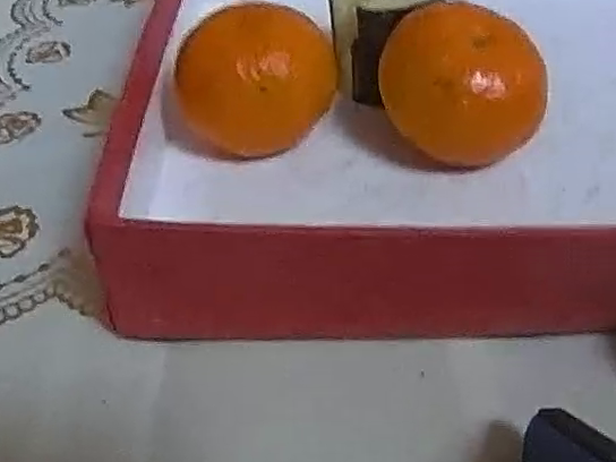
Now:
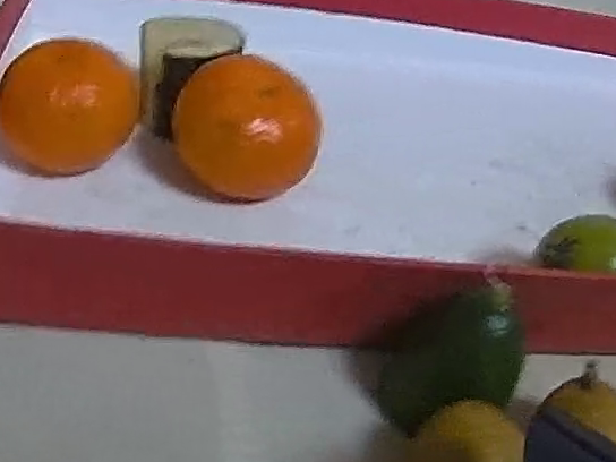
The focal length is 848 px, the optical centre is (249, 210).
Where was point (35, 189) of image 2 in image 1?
[228, 177]
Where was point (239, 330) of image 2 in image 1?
[486, 324]
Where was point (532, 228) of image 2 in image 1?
out of view
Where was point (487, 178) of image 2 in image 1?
out of view
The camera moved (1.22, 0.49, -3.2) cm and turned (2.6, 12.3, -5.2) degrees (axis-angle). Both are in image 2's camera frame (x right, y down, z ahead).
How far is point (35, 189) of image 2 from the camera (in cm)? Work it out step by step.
Match in image 1: (228, 177)
Lens distortion: small
With the camera's turn undone = (228, 177) rotated by (-2.6, -12.3, 5.2) degrees = (44, 205)
Parallax in y = 205 - 189 = 16 px
Pixels from centre = 205 - 210 = -5 px
Depth = (focal length · move down - pixels from centre · move ahead) / parallax = (848 · 0.49 - (-5) · (-3.2)) / 16 = (415.52 - 16) / 16 = 399.52 / 16 = 25.0 cm
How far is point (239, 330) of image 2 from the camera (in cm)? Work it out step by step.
Match in image 1: (486, 324)
Lens distortion: too large to triangulate
Estimated depth ≈ 21.2 cm
